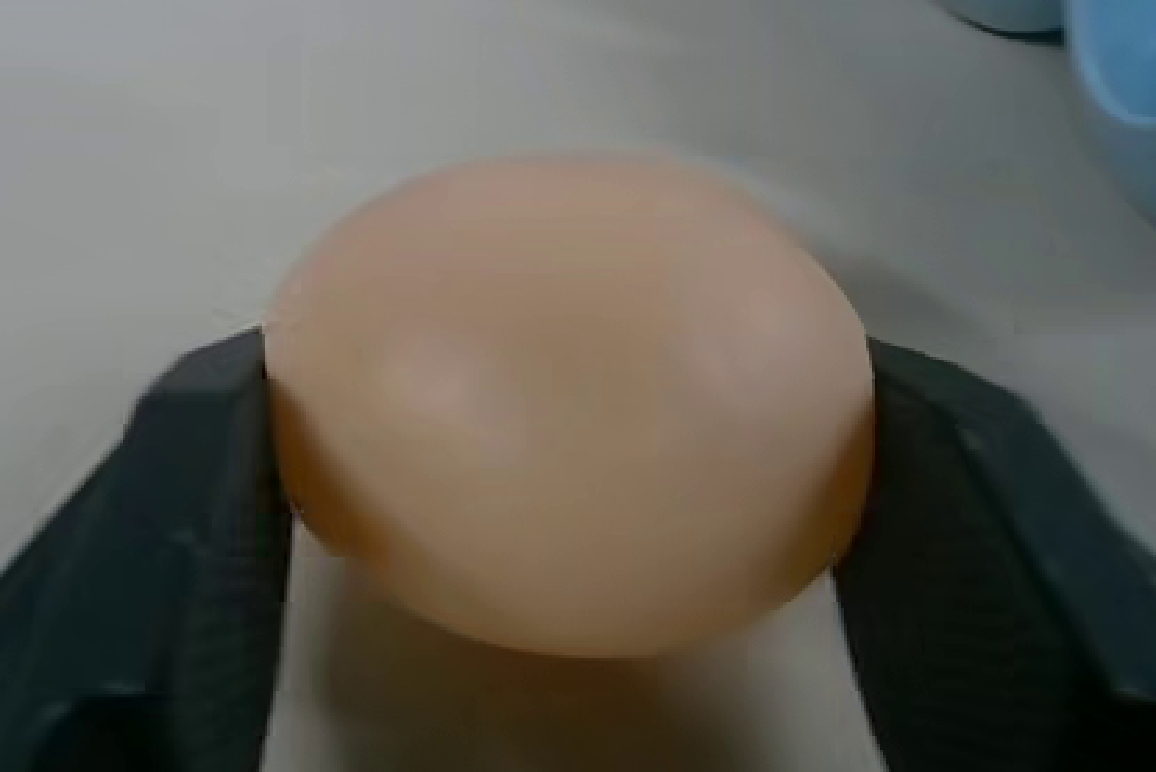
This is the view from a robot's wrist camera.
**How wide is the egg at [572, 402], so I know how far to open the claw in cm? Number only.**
4.6

